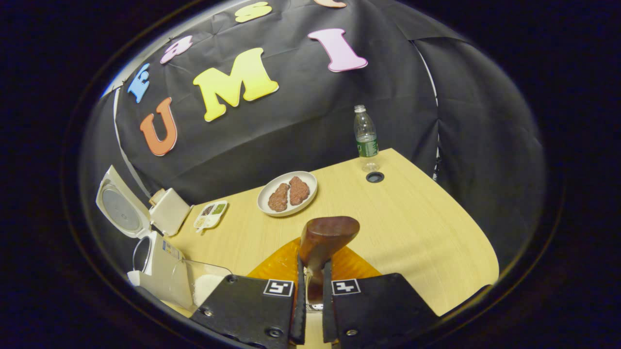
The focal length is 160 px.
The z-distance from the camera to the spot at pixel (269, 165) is 25.8 inches.
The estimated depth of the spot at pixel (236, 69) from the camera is 17.8 inches.
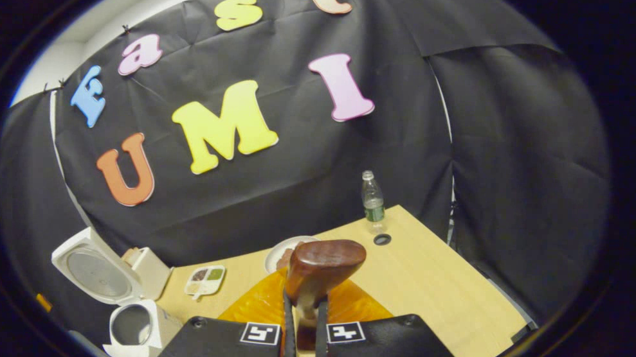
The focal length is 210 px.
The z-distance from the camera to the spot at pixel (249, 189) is 29.2 inches.
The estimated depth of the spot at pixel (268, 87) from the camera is 27.5 inches.
